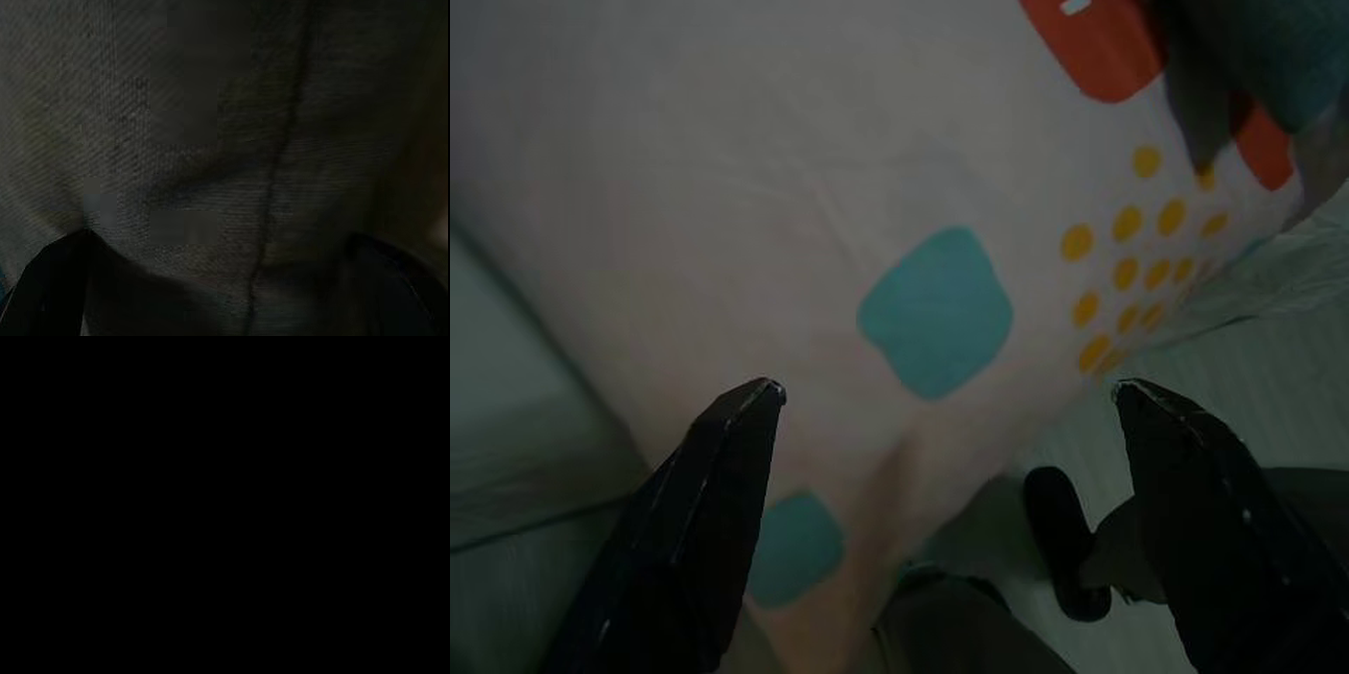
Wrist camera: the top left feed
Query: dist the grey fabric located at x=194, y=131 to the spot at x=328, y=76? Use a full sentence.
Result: The direct distance between the grey fabric located at x=194, y=131 and the spot at x=328, y=76 works out to 23 mm.
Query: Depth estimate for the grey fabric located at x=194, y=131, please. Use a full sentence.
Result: The grey fabric located at x=194, y=131 has a depth from the camera of 69 mm.
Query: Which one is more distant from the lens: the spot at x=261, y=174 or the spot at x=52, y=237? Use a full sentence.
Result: Given the spot at x=261, y=174 and the spot at x=52, y=237, the farther one from the lens is the spot at x=52, y=237.
